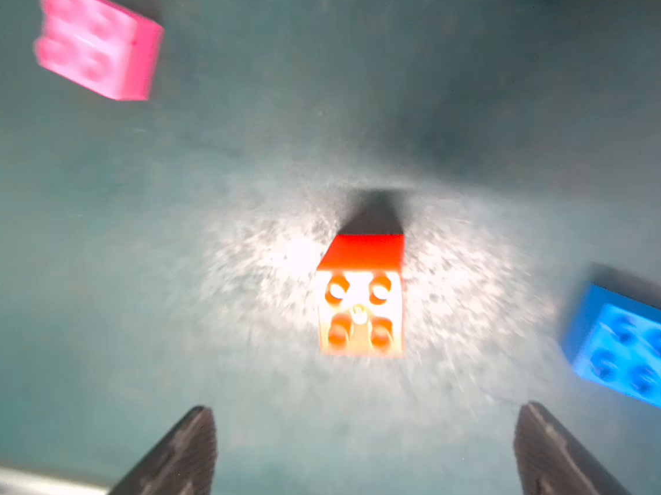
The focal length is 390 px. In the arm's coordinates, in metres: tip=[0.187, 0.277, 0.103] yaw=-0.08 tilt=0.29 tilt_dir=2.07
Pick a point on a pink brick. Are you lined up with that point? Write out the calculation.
Pink brick: pixel (98, 45)
Going straight down, the gripper lands at: (377, 325)
Offset right in the image ≈ -0.122 m
Offset up in the image ≈ 0.097 m
Image right, in the arm's axes = (cos(yaw), sin(yaw)) = (cos(-0.08), sin(-0.08)) = (0.997, -0.080)
Image up, in the arm's axes = (-sin(yaw), cos(yaw)) = (0.080, 0.997)
Move = offset right · image right + offset up · image up = -0.122 · (0.997, -0.080) + 0.097 · (0.080, 0.997) = (-0.114, 0.106) m
Target = tip + move = (0.187, 0.277) + (-0.114, 0.106) = (0.073, 0.383) m
Distance to move = √((-0.114)² + 0.106²) = 0.156 m
Lined up (within 0.02 m)? 0.156 ≥ 0.02, so no
